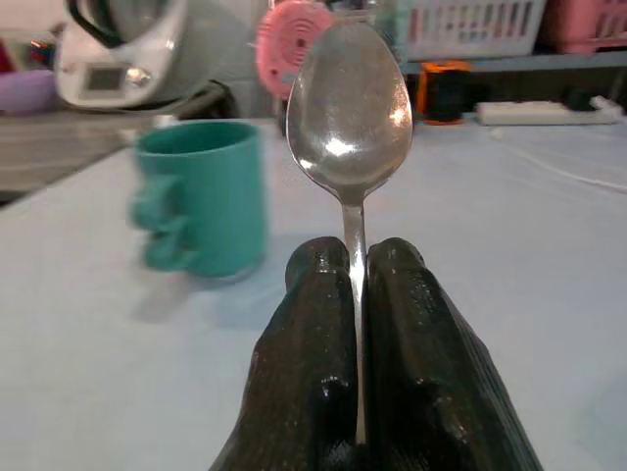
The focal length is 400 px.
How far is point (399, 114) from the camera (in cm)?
12.6
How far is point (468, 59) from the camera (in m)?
0.63
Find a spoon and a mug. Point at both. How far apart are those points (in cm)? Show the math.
Spoon: pixel (350, 108), depth ~ 12.5 cm
Mug: pixel (200, 207), depth ~ 23.2 cm
Gap across the image ~ 8.2 cm
Depth gap = 23.2 - 12.5 = 10.7 cm
Distance = sqrt(gap across the image**2 + depth gap**2) = sqrt(8.2**2 + 10.7**2) = 13.5 cm
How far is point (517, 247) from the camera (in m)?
0.30
